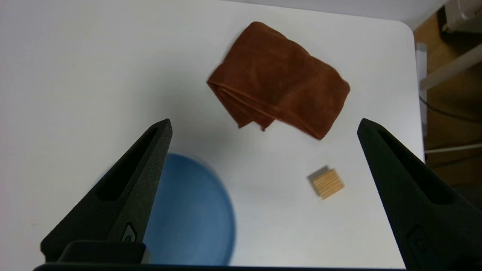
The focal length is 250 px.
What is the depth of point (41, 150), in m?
0.346
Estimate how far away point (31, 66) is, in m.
0.378
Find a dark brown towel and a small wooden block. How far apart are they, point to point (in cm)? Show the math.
Dark brown towel: at (272, 83), depth ≈ 36.6 cm
Small wooden block: at (327, 183), depth ≈ 33.6 cm
Offset in the image plane ≈ 16.1 cm
Depth offset = 36.6 − 33.6 = 3.0 cm
Distance = √(offset in the image plane² + depth offset²) = √(16.1² + 3.0²) = 16.4 cm
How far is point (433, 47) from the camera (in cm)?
131.7
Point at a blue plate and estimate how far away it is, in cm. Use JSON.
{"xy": [189, 234], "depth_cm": 32.3}
